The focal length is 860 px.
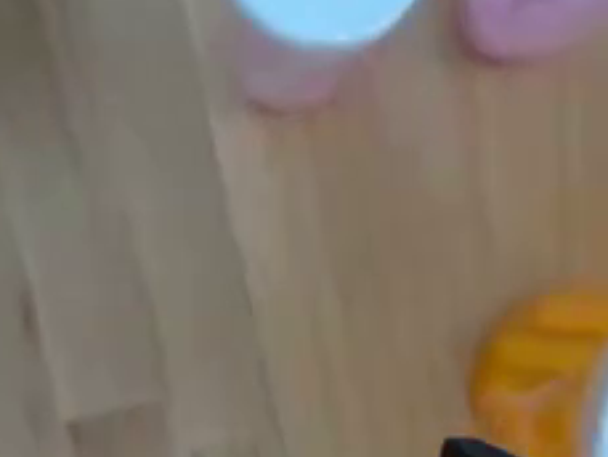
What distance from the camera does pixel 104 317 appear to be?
311 mm

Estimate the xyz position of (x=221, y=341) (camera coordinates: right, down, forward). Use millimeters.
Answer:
(-31, 42, 316)

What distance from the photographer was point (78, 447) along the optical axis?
0.31 meters

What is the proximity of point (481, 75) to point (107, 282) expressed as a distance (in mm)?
175

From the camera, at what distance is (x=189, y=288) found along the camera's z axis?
316 millimetres

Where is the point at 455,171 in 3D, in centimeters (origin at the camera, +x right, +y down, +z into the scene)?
(2.8, -1.1, 18.0)

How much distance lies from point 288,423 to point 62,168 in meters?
0.17

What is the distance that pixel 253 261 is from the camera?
0.17 metres

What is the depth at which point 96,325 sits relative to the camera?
0.31m

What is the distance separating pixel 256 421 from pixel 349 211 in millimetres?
160

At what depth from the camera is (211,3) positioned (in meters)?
0.18

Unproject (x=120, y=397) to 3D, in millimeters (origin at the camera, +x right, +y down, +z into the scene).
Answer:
(-68, 62, 311)

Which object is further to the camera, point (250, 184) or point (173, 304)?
point (173, 304)

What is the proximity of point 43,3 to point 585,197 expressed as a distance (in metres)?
0.21

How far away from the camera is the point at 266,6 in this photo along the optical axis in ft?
0.38

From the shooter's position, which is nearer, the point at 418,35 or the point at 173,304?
the point at 418,35

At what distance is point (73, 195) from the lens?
1.022 feet

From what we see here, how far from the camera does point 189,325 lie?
31.5 centimetres

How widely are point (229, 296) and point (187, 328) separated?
0.064 feet

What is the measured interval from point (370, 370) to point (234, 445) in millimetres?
153
